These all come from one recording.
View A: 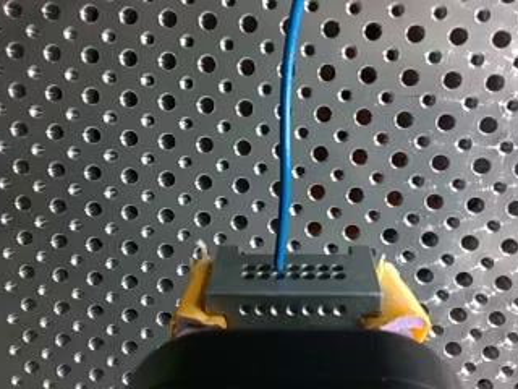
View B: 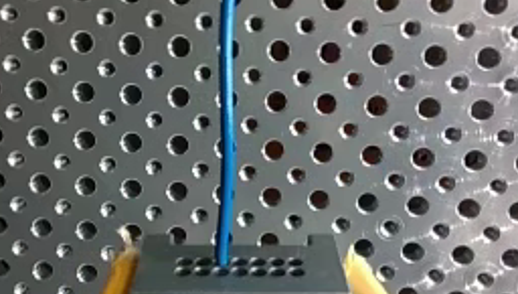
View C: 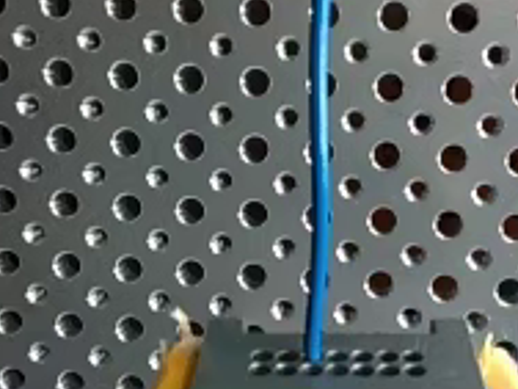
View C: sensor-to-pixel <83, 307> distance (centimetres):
27
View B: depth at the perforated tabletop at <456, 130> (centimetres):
25
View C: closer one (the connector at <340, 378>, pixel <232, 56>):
connector at <340, 378>
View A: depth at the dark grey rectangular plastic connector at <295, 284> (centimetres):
11
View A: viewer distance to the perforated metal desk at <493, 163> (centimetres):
24
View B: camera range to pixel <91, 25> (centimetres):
25
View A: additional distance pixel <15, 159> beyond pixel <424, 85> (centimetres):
4
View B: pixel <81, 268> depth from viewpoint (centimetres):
27
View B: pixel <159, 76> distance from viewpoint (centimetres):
25
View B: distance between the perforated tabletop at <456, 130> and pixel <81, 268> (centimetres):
17
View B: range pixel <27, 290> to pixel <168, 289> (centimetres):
19
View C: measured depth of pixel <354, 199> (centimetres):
25
